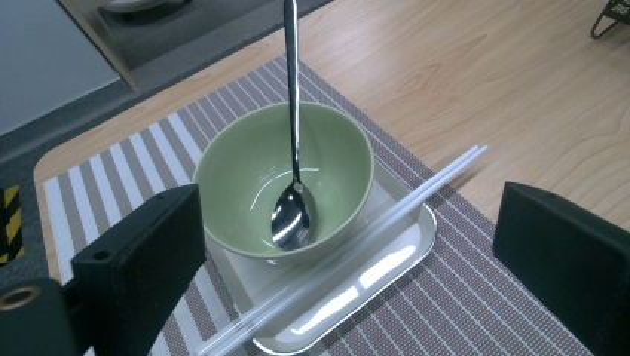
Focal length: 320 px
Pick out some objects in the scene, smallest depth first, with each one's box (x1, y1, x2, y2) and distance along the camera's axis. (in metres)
1. white chopstick: [195, 145, 487, 356]; 0.204 m
2. striped placemat: [45, 56, 588, 355]; 0.215 m
3. metal spoon: [272, 0, 316, 251]; 0.231 m
4. white rectangular tray: [207, 162, 437, 355]; 0.239 m
5. green bowl: [193, 102, 374, 264]; 0.252 m

